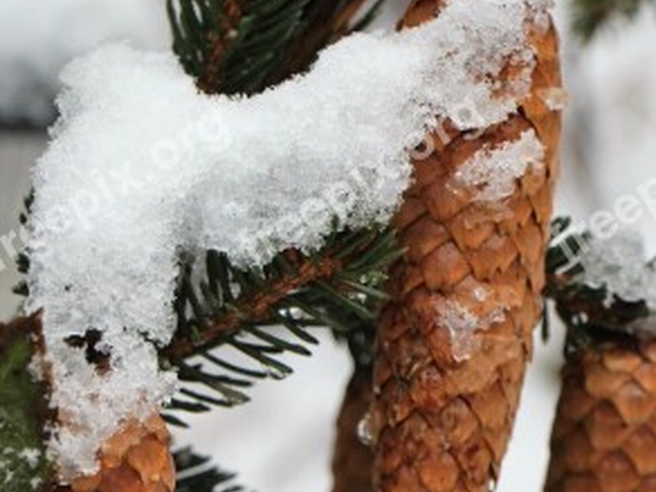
the evergreen sprig located at (x=268, y=315) distance from the pine cone located at (x=459, y=329) - 4.1 cm
estimated depth of the evergreen sprig located at (x=268, y=315) - 42.2 cm
the pine cone located at (x=459, y=329) camera distance - 41.1 cm
lens-to-spot at (x=203, y=252) distance - 43.0 cm
distance the spot at (x=216, y=203) to the spot at (x=16, y=369) - 5.9 cm
the spot at (x=216, y=203) depth value - 42.2 cm
depth at the spot at (x=448, y=122) - 41.8 cm
